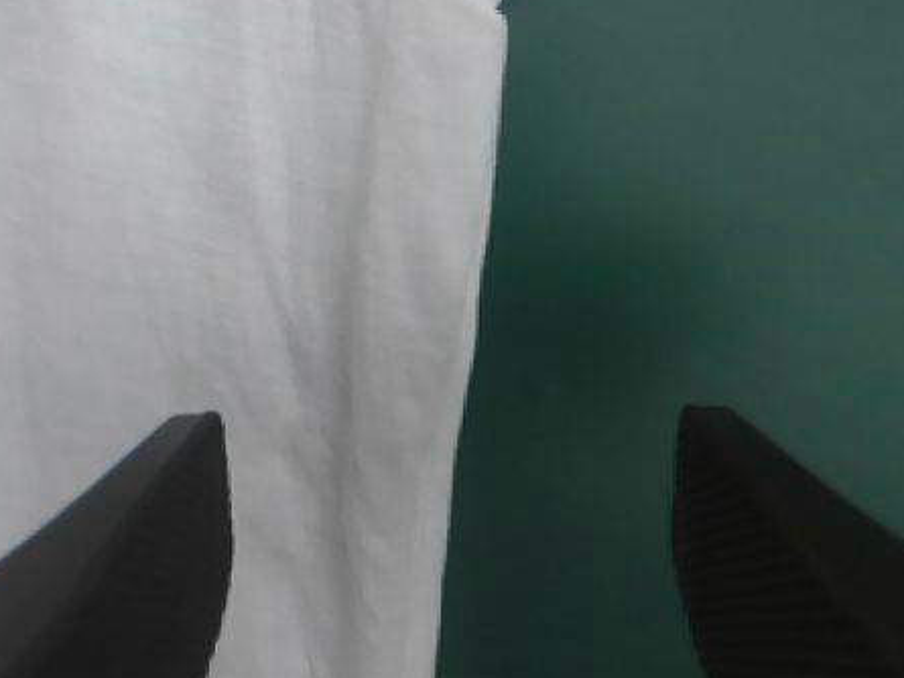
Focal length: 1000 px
Is the T-shirt at (143,51) to your left, gripper-wise? (yes/no)
Answer: yes
Along the direction of approach, how far does the T-shirt at (143,51) lie ahead of the tips?
Answer: ~6.4 cm
